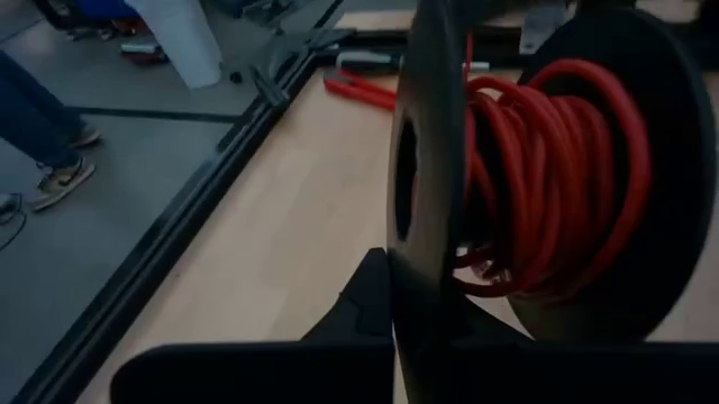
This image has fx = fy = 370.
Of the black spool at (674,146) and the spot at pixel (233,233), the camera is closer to the black spool at (674,146).
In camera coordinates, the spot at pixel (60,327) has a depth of 51.0 inches.
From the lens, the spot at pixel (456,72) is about 2.4 inches away.
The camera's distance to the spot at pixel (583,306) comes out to 3.3 inches.
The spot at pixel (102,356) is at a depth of 11.5 inches.
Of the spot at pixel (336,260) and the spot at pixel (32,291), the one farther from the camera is the spot at pixel (32,291).
